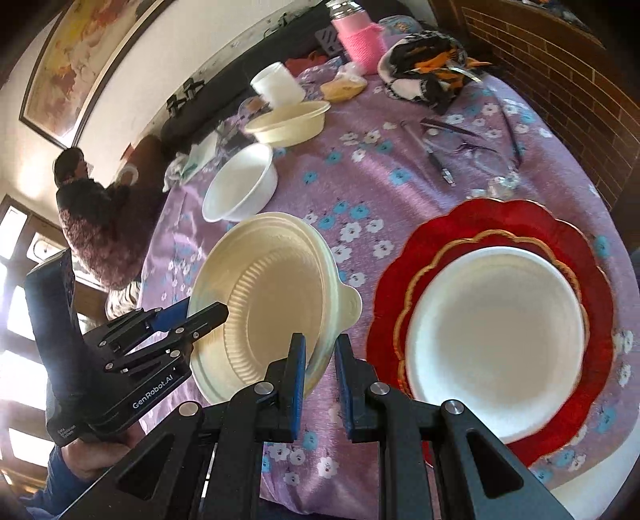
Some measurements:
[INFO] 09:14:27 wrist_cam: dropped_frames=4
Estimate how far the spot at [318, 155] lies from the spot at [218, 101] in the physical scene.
~144.3 cm
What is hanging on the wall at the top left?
Painting
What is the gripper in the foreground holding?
The gripper's jaws are open and not holding anything.
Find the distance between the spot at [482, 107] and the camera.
~21.9 cm
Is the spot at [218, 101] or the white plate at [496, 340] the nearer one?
The white plate at [496, 340]
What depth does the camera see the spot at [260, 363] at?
~17.5 cm
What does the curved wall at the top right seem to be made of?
Brick
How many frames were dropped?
4 frames
